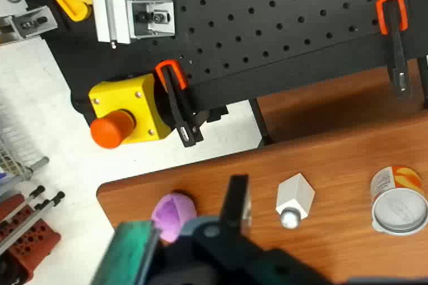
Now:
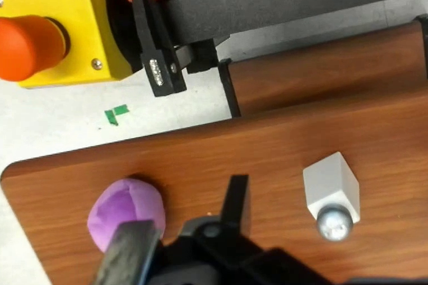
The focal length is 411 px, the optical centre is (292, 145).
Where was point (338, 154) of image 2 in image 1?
[299, 174]
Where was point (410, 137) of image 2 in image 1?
[344, 162]
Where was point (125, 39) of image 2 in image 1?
[165, 113]
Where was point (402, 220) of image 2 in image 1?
[347, 214]
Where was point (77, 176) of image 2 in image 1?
[142, 191]
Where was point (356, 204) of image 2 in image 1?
[307, 205]
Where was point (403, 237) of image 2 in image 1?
[349, 225]
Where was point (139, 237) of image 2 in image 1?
on the gripper
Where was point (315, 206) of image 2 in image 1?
[279, 208]
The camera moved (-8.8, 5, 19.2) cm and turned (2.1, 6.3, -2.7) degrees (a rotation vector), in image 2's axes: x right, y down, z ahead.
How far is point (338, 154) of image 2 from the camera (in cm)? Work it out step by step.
Match in image 1: (299, 174)
Lens distortion: small
Corrected for the turn = (299, 174) rotated by (-2.1, -6.3, 2.7) degrees = (252, 189)
Disparity in x = 252 - 338 = -86 px
Pixels from centre = 252 - 292 = -40 px
Depth = (focal length * move right - pixels from centre * move ahead) / disparity = (411 * (-8.8) - (-40) * 19.2) / (-86) = (-3616.8 - (-768)) / (-86) = -2848.8 / (-86) = 33.1 cm
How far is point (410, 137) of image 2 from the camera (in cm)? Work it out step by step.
Match in image 1: (344, 162)
Lens distortion: small
Corrected for the turn = (344, 162) rotated by (-2.1, -6.3, 2.7) degrees = (297, 178)
Disparity in x = 297 - 410 = -113 px
Pixels from centre = 297 - 292 = 5 px
Depth = (focal length * move right - pixels from centre * move ahead) / disparity = (411 * (-8.8) - 5 * 19.2) / (-113) = (-3616.8 - 96) / (-113) = -3712.8 / (-113) = 32.9 cm
